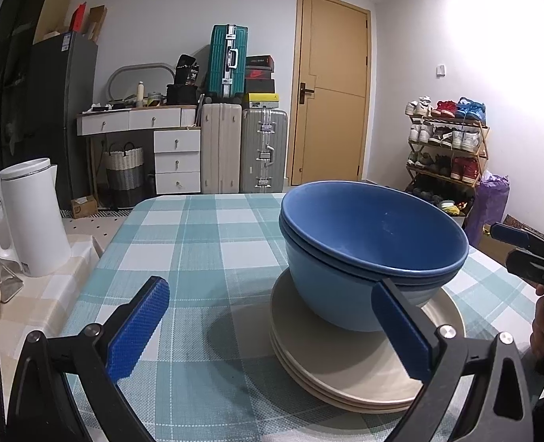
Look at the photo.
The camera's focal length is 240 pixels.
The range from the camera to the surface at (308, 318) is 0.8 feet.
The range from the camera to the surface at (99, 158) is 6.0 feet.
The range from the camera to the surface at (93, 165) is 5.6 feet.
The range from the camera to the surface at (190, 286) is 1.1 feet.
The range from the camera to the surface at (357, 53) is 8.0 feet.
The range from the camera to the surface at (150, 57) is 6.0 feet.
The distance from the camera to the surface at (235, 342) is 0.8 feet.
